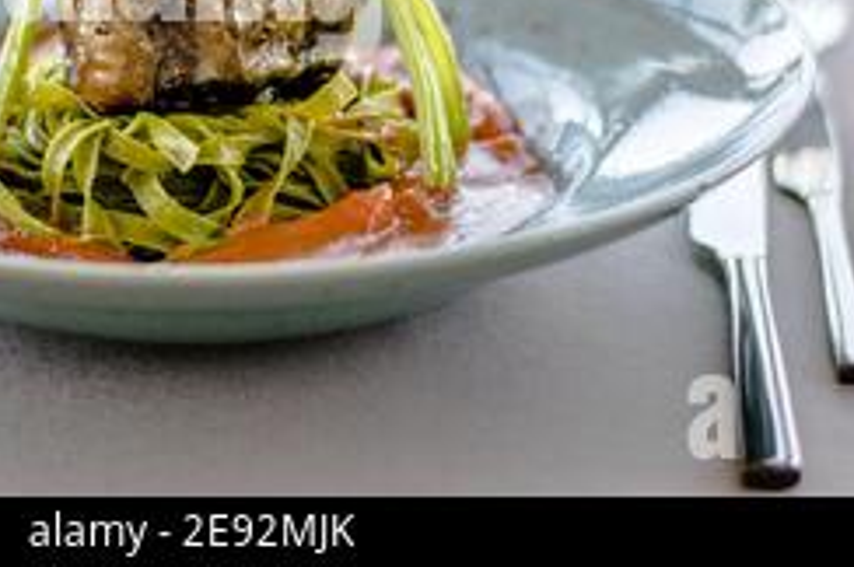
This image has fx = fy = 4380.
1. Tell me the distance from the viewpoint to the knife at pixel (750,327). (Unit: mm)
940 mm
